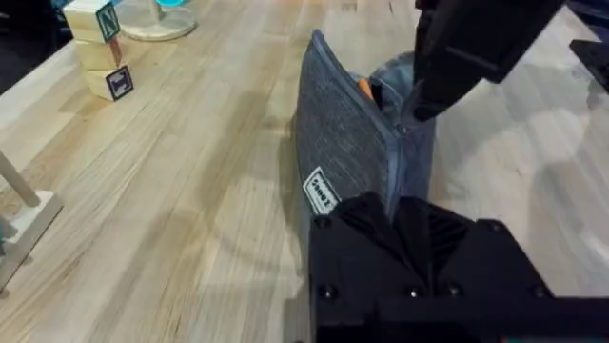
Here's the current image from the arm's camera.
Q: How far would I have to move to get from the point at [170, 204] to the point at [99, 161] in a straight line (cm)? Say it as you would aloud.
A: Eight centimetres.
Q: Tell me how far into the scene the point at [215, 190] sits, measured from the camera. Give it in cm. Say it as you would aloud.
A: Twenty-nine centimetres.
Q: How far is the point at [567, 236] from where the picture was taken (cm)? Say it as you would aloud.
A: Twenty-nine centimetres.
